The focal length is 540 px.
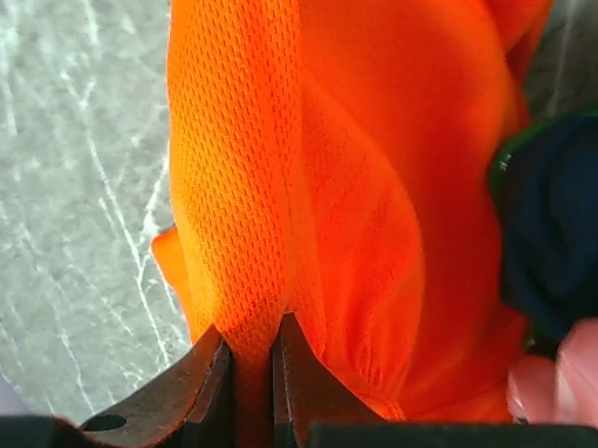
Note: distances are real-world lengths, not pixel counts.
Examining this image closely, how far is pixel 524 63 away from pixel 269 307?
0.575 feet

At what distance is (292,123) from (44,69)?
307 mm

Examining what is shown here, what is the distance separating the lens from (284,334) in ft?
0.384

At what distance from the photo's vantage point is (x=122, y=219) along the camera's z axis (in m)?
0.406

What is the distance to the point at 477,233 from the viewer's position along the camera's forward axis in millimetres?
229

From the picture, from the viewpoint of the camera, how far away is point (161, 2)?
0.303 m

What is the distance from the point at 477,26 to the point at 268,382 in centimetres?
16.5

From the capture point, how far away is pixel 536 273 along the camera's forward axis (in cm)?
19.0

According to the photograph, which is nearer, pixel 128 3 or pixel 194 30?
pixel 194 30

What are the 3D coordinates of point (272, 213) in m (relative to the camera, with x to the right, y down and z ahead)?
(-0.006, -0.002, 0.118)

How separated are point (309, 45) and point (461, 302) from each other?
0.129 m

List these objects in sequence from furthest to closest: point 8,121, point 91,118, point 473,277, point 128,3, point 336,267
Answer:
point 8,121
point 91,118
point 128,3
point 473,277
point 336,267

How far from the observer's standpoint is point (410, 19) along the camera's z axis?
19.4cm

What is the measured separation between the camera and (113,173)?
15.17 inches

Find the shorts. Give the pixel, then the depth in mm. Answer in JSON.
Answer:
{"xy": [349, 137], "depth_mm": 170}

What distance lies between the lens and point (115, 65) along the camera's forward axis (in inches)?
13.27

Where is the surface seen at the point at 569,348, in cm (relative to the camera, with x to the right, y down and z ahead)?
(7.2, 3.3, 14.4)

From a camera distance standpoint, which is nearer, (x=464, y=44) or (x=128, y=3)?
(x=464, y=44)
